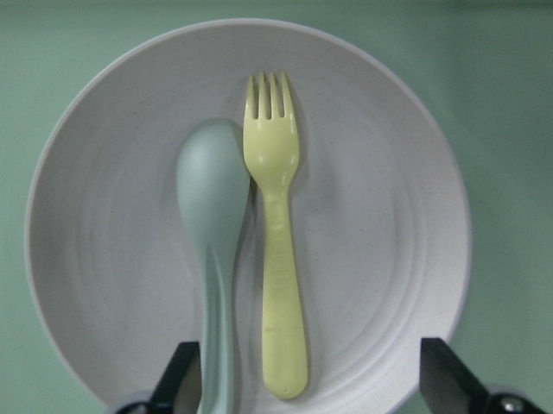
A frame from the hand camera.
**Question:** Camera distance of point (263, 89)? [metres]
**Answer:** The range from the camera to point (263, 89) is 0.195 m.

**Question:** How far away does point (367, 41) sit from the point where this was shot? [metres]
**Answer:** The camera is separated from point (367, 41) by 0.201 m.

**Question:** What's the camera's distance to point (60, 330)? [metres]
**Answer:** The distance between the lens and point (60, 330) is 0.193 m.

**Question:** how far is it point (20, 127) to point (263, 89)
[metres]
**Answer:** A string stretched from point (20, 127) to point (263, 89) would measure 0.126 m.

